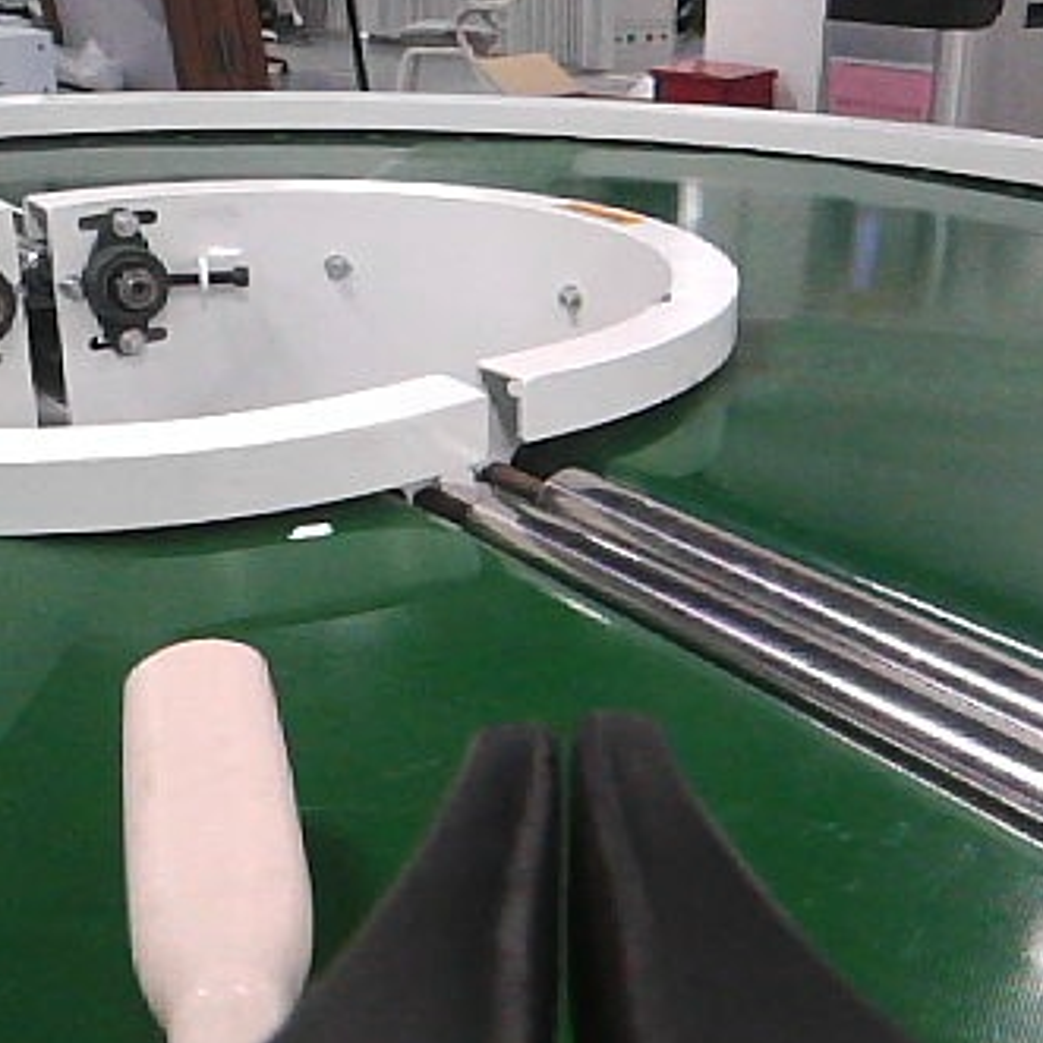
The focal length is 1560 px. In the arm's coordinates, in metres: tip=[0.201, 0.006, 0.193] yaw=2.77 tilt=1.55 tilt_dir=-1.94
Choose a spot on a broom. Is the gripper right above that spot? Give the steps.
Broom: at (212, 842)
Where the gripper would land: below the picture
Offset right in the picture ≈ -0.067 m
Offset up in the picture ≈ 0.178 m
Picture right, in the arm's axes = (cos(yaw), sin(yaw)) = (cos(2.77), sin(2.77)) = (-0.932, 0.363)
Picture up, in the arm's axes = (-sin(yaw), cos(yaw)) = (-0.363, -0.932)
Move = offset right · picture right + offset up · picture up = -0.067 · (-0.932, 0.363) + 0.178 · (-0.363, -0.932) = (-0.002, -0.190) m
Target = tip + move = (0.201, 0.006) + (-0.002, -0.190) = (0.199, -0.184) m
Distance to move = √((-0.002)² + (-0.190)²) = 0.190 m
Lined up (within 0.02 m)? 0.190 ≥ 0.02, so no
